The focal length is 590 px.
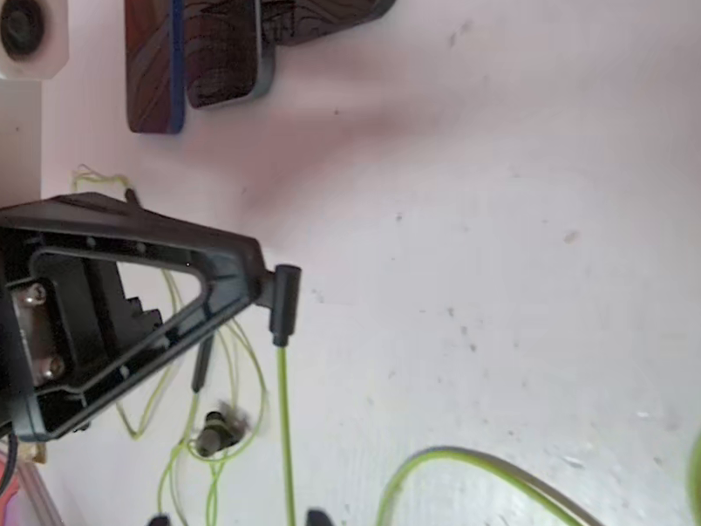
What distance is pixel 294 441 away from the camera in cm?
26.6

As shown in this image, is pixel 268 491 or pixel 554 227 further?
pixel 268 491

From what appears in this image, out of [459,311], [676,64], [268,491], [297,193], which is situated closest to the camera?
[676,64]

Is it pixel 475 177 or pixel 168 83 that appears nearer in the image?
pixel 475 177

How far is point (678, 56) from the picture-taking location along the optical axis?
143mm

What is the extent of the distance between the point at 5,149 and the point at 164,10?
169mm

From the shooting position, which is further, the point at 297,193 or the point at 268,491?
the point at 268,491

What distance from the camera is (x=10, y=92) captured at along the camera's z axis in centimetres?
17.7

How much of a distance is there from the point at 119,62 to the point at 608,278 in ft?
1.172

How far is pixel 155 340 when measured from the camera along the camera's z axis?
0.556 feet

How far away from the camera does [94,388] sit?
172 mm

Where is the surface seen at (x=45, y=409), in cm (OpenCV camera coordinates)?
(-9.3, 4.2, 16.8)

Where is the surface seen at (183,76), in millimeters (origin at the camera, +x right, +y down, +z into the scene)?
(-95, -98, 311)

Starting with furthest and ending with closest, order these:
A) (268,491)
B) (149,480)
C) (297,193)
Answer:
1. (149,480)
2. (268,491)
3. (297,193)

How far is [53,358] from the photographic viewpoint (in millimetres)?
169

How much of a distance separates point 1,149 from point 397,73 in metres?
0.138

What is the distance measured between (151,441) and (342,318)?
0.226m

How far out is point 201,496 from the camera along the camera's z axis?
13.36 inches

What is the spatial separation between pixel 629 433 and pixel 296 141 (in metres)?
0.151

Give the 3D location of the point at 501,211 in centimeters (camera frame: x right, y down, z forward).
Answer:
(4.1, -1.5, 17.9)

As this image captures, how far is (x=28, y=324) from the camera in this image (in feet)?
0.540

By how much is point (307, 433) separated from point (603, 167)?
15.8 centimetres

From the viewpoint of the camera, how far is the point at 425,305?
20.3cm
